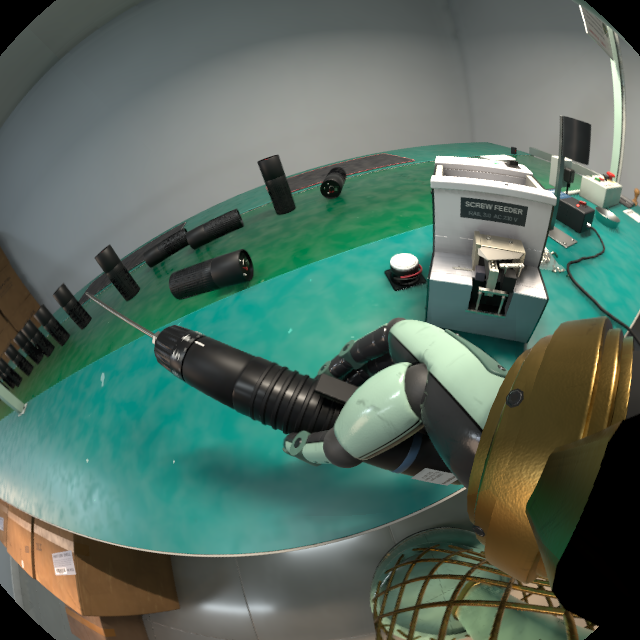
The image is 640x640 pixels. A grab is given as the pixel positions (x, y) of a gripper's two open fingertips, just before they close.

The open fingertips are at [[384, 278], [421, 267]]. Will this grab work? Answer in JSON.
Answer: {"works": true}

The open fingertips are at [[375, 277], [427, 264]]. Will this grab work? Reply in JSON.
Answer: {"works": true}

